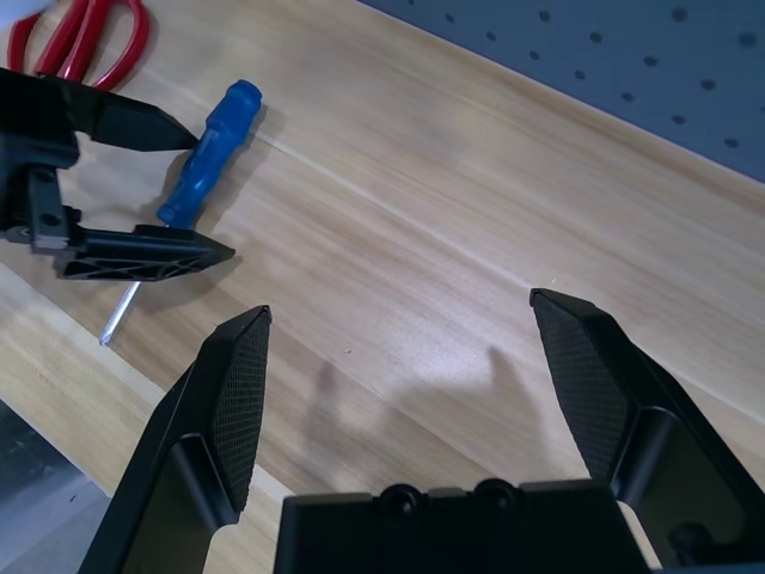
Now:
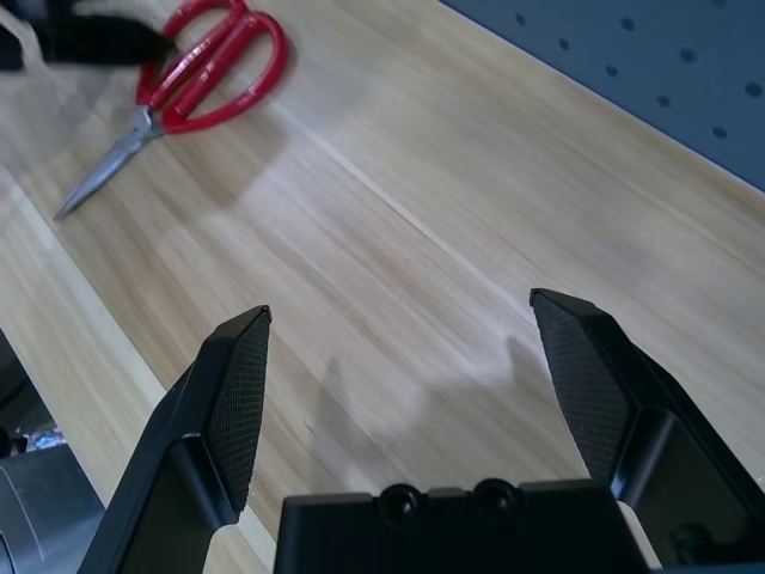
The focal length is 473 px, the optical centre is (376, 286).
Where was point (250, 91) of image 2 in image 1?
[120, 60]
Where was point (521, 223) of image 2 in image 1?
[367, 132]
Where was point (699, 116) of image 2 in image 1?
[478, 24]
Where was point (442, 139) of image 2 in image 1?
[294, 76]
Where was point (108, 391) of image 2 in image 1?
[38, 344]
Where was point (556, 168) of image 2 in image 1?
[387, 84]
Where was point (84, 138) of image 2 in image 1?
out of view
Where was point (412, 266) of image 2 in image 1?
[287, 182]
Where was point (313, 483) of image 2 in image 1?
hidden
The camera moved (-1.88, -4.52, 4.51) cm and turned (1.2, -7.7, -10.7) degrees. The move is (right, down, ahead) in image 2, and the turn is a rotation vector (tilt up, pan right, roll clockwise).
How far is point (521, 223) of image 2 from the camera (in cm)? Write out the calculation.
Match in image 1: (367, 132)
Lens distortion: small
With the camera's turn undone = (367, 132) rotated by (-1.2, 7.7, 10.7) degrees = (458, 148)
Disparity in y = 148 − 223 = -75 px
Pixels from centre = 148 − 286 = -138 px
Depth = (focal length × move down − pixels from centre × move ahead) ÷ disparity = (473 × (-4.52) − (-138) × 4.51) ÷ (-75) = (-2137.96 − (-622.38)) ÷ (-75) = -1515.58 ÷ (-75) = 20.2 cm
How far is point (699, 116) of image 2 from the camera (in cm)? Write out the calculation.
Match in image 1: (478, 24)
Lens distortion: small
With the camera's turn undone = (478, 24) rotated by (-1.2, 7.7, 10.7) degrees = (594, 55)
Disparity in x = 594 − 699 = -105 px
Pixels from centre = 594 − 376 = 218 px
Depth = (focal length × move right − pixels from centre × move ahead) ÷ disparity = (473 × (-1.88) − 218 × 4.51) ÷ (-105) = (-889.24 − 983.18) ÷ (-105) = -1872.42 ÷ (-105) = 17.8 cm
